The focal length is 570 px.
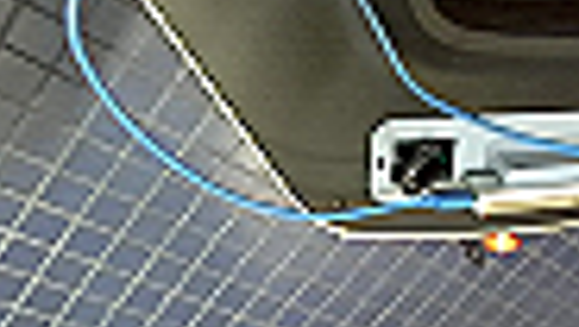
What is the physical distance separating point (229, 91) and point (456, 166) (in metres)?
0.15

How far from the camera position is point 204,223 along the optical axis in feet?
2.49

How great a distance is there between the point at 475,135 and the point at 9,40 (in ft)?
1.61

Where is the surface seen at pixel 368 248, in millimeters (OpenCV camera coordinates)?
(116, 125, 819)

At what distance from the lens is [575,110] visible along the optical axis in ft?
1.14

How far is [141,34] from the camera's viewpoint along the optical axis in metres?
0.63

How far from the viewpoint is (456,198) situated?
1.115 feet

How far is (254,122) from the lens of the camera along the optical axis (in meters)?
0.32

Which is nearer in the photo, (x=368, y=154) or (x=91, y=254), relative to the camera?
(x=368, y=154)

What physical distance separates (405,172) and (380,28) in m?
0.09

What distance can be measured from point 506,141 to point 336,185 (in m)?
0.11

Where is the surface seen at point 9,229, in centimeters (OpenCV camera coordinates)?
(-32.8, 7.9, 72.0)

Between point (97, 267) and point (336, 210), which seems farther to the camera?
point (97, 267)

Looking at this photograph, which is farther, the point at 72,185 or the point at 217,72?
the point at 72,185

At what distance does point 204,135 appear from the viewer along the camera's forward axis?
699 mm

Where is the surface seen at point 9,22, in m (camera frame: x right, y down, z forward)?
(-0.274, -0.140, 0.606)

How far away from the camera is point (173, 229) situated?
29.73 inches

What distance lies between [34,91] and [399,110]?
457mm

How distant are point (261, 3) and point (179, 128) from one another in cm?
41.1

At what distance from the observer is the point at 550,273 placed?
914 mm

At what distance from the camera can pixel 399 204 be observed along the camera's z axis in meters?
0.34
